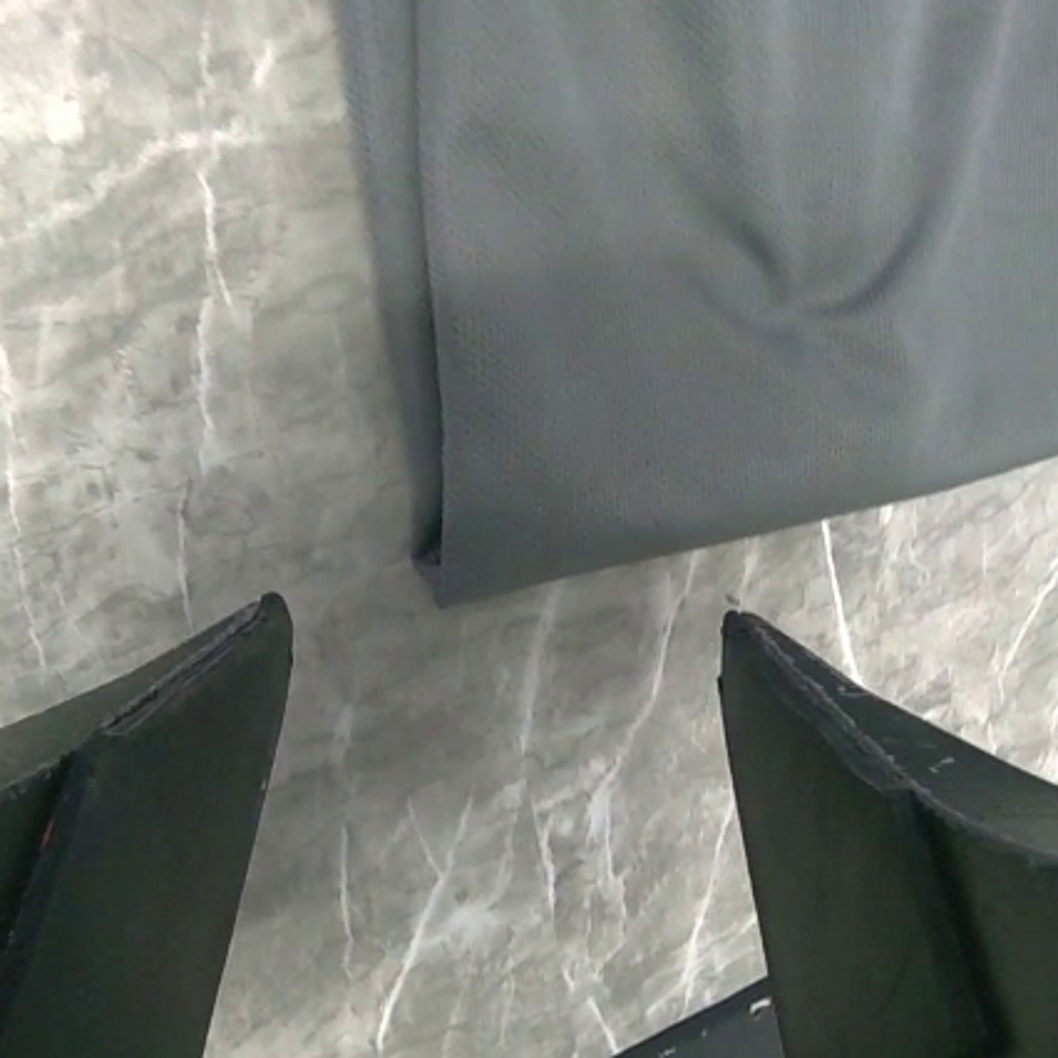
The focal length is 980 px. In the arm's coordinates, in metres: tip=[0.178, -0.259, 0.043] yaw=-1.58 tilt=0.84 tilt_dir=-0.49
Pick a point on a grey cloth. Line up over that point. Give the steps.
Grey cloth: pixel (783, 219)
Spot straight below the gripper: (447, 596)
Error right in the picture ~ 0.074 m
Error up in the picture ~ 0.069 m
Picture right, in the arm's axes = (cos(yaw), sin(yaw)) = (cos(-1.58), sin(-1.58)) = (-0.009, -1.000)
Picture up, in the arm's axes = (-sin(yaw), cos(yaw)) = (1.000, -0.009)
Move = error right * picture right + error up * picture up = 0.074 * (-0.009, -1.000) + 0.069 * (1.000, -0.009) = (0.068, -0.075) m
New position = tip + move = (0.178, -0.259) + (0.068, -0.075) = (0.246, -0.334) m
Distance to move = sqrt(0.068**2 + (-0.075)**2) = 0.101 m
Lined up before the move (within 0.02 m)? 0.101 >= 0.02, so no
